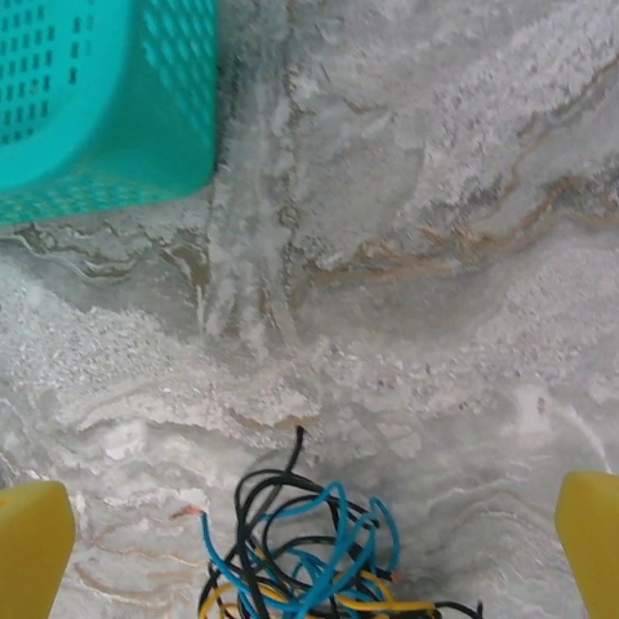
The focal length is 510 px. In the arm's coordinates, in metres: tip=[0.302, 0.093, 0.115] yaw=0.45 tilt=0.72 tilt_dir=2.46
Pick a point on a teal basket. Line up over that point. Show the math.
Teal basket: at (41, 108)
Spot straight below the gripper: (409, 455)
Offset right in the picture: about -0.185 m
Offset up in the picture: about 0.180 m
Picture right, in the arm's axes = (cos(yaw), sin(yaw)) = (cos(0.45), sin(0.45)) = (0.900, 0.435)
Picture up, in the arm's axes = (-sin(yaw), cos(yaw)) = (-0.435, 0.900)
Move = offset right * picture right + offset up * picture up = -0.185 * (0.900, 0.435) + 0.180 * (-0.435, 0.900) = (-0.245, 0.082) m
New position = tip + move = (0.302, 0.093) + (-0.245, 0.082) = (0.057, 0.175) m
Length of the move = sqrt((-0.245)^2 + 0.082^2) = 0.258 m
Already lined up (within 0.02 m)? 0.258 >= 0.02, so no
